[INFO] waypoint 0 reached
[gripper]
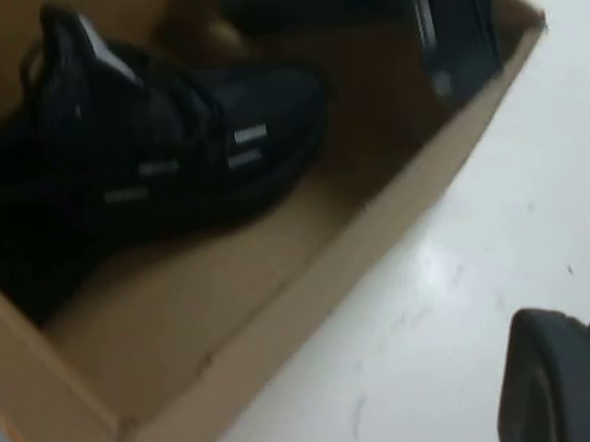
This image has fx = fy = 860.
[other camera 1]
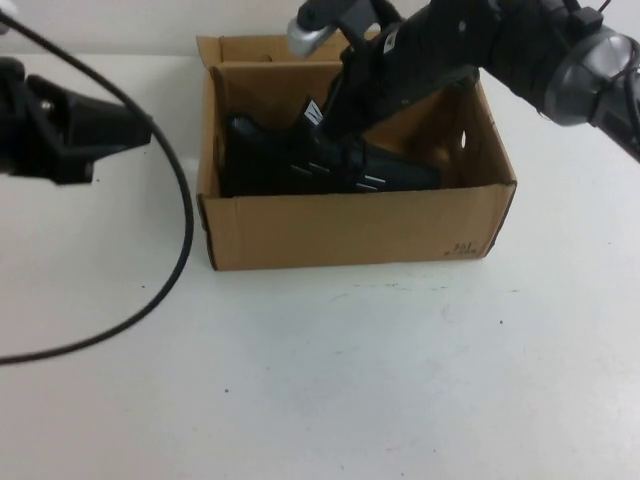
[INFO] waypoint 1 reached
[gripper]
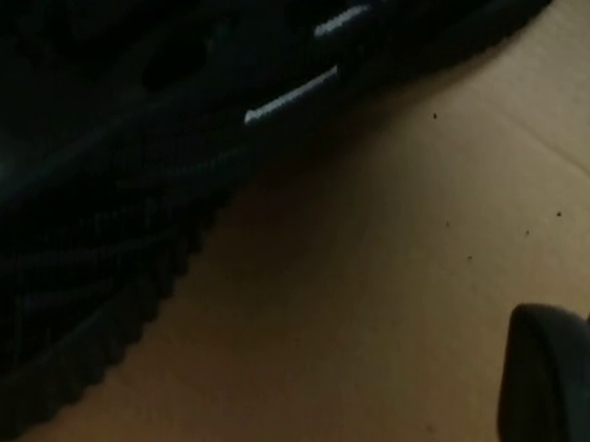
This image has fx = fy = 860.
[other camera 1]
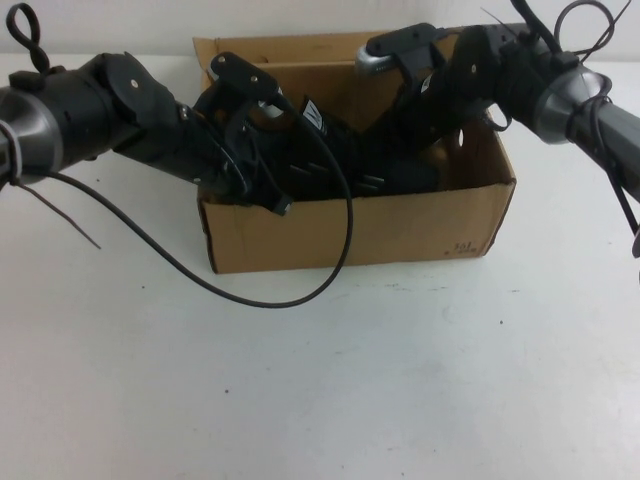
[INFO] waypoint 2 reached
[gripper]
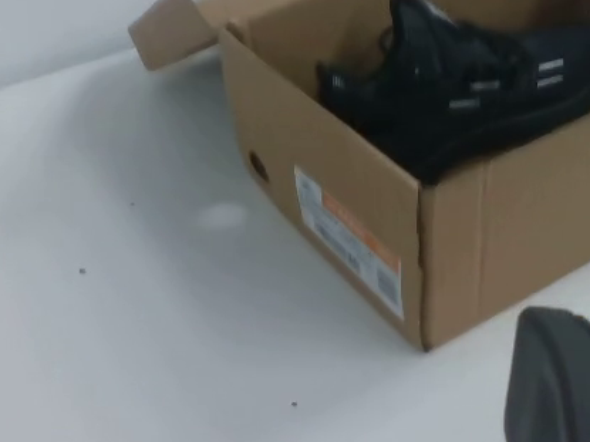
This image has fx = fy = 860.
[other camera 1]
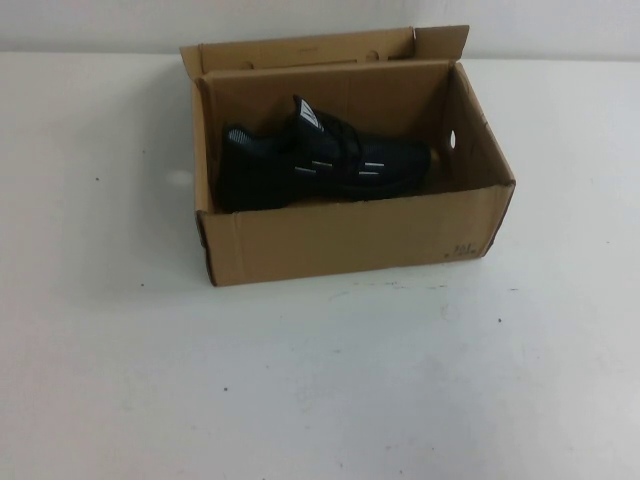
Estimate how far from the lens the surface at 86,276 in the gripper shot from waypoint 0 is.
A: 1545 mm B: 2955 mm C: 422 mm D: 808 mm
C
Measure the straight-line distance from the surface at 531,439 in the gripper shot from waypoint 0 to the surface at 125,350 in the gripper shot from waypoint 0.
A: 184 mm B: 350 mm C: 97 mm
B
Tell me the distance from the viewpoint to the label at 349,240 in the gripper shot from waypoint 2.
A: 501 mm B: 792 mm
A
